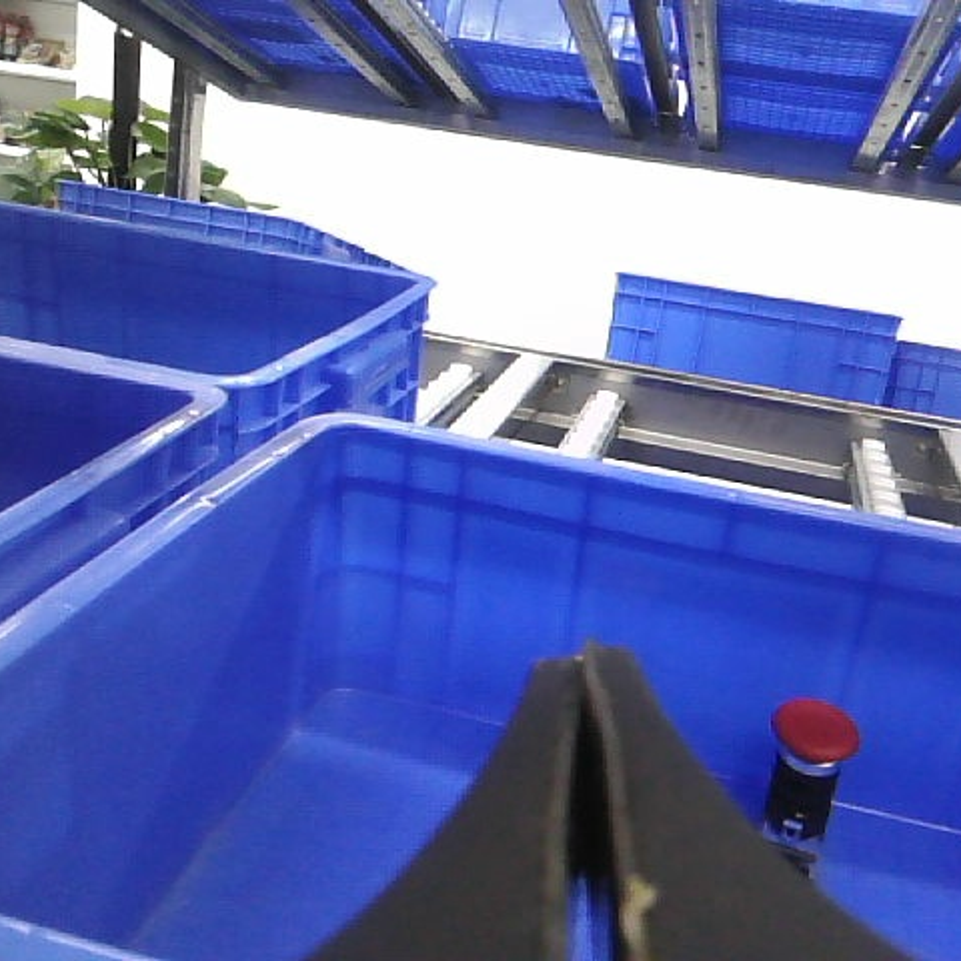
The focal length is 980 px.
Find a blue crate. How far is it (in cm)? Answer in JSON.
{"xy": [693, 329], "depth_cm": 115.1}
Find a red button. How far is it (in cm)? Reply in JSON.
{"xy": [817, 731], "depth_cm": 42.2}
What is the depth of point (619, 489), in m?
0.449
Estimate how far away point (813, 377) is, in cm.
113.2
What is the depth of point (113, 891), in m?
0.353
